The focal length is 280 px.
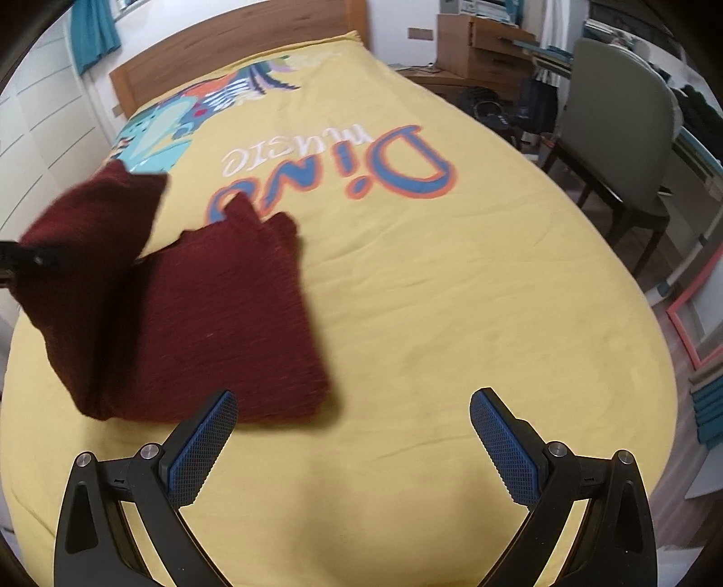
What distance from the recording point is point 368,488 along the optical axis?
172 mm

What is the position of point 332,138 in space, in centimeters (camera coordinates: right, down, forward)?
(-4.4, -30.4, 43.2)

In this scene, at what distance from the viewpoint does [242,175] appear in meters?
0.385

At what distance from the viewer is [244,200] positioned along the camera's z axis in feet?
0.892

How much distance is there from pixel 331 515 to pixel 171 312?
9.34 inches

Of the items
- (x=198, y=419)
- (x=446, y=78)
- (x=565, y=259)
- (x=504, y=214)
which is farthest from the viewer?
(x=446, y=78)

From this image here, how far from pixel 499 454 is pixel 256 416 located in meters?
0.170

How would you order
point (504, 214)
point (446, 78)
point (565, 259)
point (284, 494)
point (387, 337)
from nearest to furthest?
point (284, 494) < point (387, 337) < point (565, 259) < point (504, 214) < point (446, 78)

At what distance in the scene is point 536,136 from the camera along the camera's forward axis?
4.017 ft

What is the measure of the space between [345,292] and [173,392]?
18.4 centimetres

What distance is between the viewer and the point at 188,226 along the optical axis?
0.328m

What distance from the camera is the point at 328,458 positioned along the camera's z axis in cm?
18.6

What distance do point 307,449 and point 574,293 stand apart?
0.985ft

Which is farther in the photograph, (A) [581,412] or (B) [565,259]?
(B) [565,259]

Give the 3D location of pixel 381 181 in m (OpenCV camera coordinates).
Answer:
(0.031, -0.163, 0.330)

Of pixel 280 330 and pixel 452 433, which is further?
pixel 280 330

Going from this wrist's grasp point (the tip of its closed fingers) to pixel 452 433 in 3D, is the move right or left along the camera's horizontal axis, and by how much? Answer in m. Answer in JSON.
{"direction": "right", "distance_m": 0.070}

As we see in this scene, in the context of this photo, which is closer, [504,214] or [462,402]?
[462,402]

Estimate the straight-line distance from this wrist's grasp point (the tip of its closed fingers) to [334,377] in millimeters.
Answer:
90

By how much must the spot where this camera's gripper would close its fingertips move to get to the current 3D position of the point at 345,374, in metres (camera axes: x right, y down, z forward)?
(-0.010, 0.015, 0.087)

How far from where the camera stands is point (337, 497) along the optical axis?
0.558ft

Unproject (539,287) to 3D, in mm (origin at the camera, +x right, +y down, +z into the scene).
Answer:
(185, -22, 240)

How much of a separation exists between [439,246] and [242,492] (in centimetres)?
28.9

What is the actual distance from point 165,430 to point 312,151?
0.441 meters

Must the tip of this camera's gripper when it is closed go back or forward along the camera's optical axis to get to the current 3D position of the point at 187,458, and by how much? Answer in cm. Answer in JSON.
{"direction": "back", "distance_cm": 6.5}

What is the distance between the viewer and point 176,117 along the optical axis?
75.2cm

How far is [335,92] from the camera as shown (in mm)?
634
